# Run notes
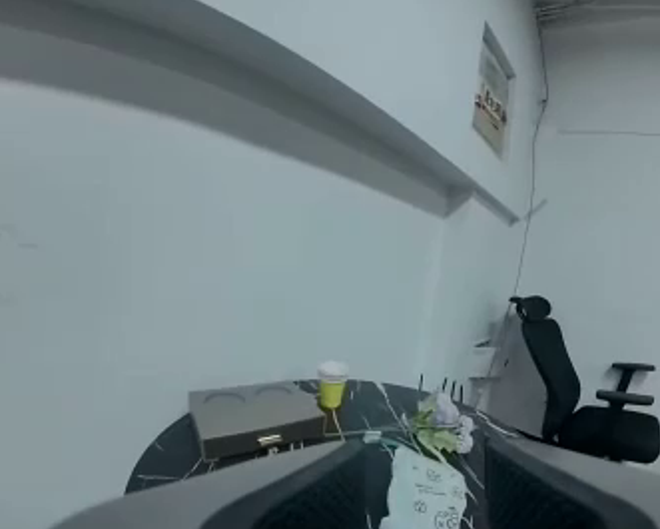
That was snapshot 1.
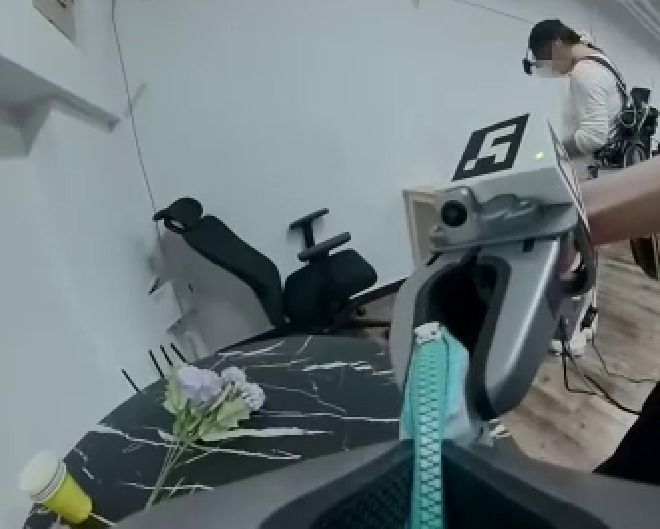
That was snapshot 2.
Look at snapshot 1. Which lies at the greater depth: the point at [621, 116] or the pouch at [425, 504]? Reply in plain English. Of the point at [621, 116] and the pouch at [425, 504], the more remote from the camera is the point at [621, 116].
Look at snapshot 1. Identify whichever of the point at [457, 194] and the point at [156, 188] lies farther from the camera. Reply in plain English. When the point at [457, 194] and the point at [156, 188] are compared by camera distance, the farther is the point at [457, 194].
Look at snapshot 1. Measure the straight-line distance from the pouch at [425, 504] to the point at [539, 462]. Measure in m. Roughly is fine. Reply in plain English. The pouch at [425, 504] and the point at [539, 462] sit about 0.37 m from each other.
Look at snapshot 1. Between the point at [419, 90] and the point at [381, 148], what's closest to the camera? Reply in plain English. When the point at [419, 90] and the point at [381, 148] are compared by distance to the camera, the closer is the point at [419, 90].
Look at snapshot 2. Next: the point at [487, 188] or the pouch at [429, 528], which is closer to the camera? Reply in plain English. Of the point at [487, 188] and the pouch at [429, 528], the camera is closer to the pouch at [429, 528].
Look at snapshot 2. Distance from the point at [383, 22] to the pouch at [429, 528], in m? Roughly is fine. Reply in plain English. The actual distance between the pouch at [429, 528] and the point at [383, 22] is close to 2.33 m.
